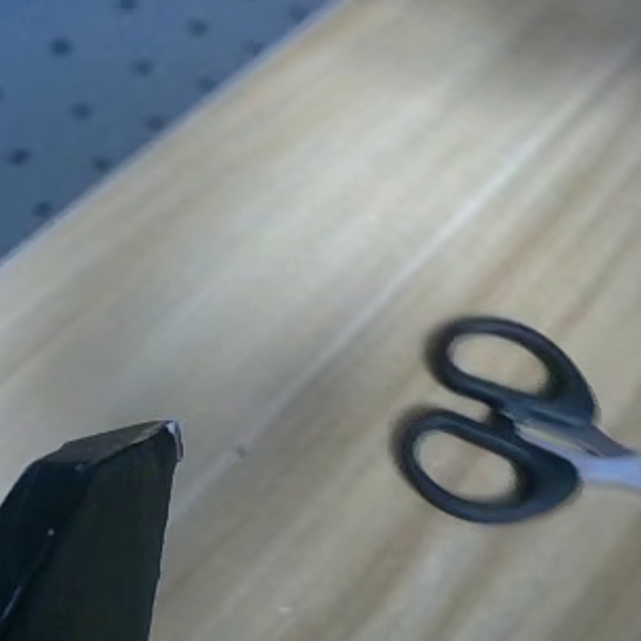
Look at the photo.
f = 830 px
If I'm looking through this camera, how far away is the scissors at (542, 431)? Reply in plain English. The scissors at (542, 431) sits about 24.2 centimeters away.
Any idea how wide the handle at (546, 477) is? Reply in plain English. Somewhere near 2.8 centimeters.
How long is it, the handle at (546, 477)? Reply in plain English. I'd guess 5.3 centimeters.
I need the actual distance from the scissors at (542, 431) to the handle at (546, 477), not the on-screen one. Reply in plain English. It comes to 1.4 centimeters.
